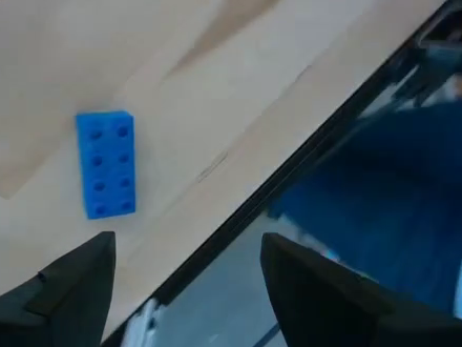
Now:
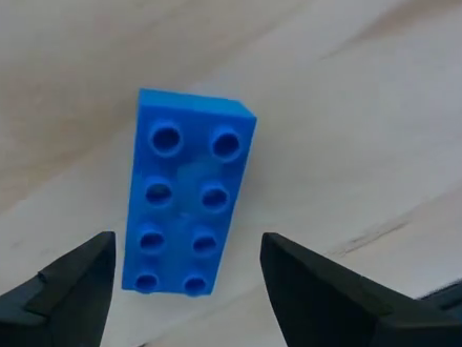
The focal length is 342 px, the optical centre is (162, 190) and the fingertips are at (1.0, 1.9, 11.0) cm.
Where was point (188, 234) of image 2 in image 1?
[116, 179]
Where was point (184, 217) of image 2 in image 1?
[112, 170]
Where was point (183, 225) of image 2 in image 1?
[112, 175]
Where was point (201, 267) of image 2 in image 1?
[127, 195]
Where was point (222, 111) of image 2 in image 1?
[115, 116]
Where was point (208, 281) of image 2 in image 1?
[132, 202]
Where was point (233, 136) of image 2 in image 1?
[124, 127]
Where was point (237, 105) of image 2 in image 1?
[124, 112]
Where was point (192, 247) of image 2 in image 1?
[120, 185]
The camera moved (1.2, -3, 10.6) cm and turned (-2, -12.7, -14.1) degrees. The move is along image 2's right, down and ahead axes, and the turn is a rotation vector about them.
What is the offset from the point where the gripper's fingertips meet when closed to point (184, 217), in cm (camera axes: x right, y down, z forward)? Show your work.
Match in image 1: (112, 170)
Lens distortion: small
With the camera's turn undone = (112, 170) rotated by (2, 12.7, 14.1) degrees = (195, 156)
Parallax in y = 156 - 217 = -61 px
Pixels from centre = 156 - 190 = -34 px
Depth = (focal length × move down - pixels from centre × move ahead) / parallax = (342 × (-3) - (-34) × 10.6) / (-61) = (-1026 - (-360.4)) / (-61) = -665.6 / (-61) = 10.9 cm
Right of the camera = (x - centre x) × depth / focal length = (184 - 162) × 10.9 / 342 = 0.7 cm
Down from the camera = (y - centre y) × depth / focal length = (217 - 190) × 10.9 / 342 = 0.9 cm
From the fingertips = (right, down, depth) - fingertips = (0.7, 0.9, 10.9) - (1.0, 1.9, 11.0) = (-0.3, -1.0, -0.1) cm
Between the fingers? yes
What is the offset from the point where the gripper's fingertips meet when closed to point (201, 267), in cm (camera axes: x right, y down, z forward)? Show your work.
Match in image 1: (127, 195)
Lens distortion: small
With the camera's turn undone = (127, 195) rotated by (2, 12.7, 14.1) degrees = (204, 184)
Parallax in y = 184 - 267 = -83 px
Pixels from centre = 184 - 190 = -6 px
Depth = (focal length × move down - pixels from centre × move ahead) / parallax = (342 × (-3) - (-6) × 10.6) / (-83) = (-1026 - (-63.6)) / (-83) = -962.4 / (-83) = 11.6 cm
Right of the camera = (x - centre x) × depth / focal length = (201 - 162) × 11.6 / 342 = 1.3 cm
Down from the camera = (y - centre y) × depth / focal length = (267 - 190) × 11.6 / 342 = 2.6 cm
From the fingertips = (right, down, depth) - fingertips = (1.3, 2.6, 11.6) - (1.0, 1.9, 11.0) = (0.3, 0.7, 0.6) cm
Between the fingers? yes
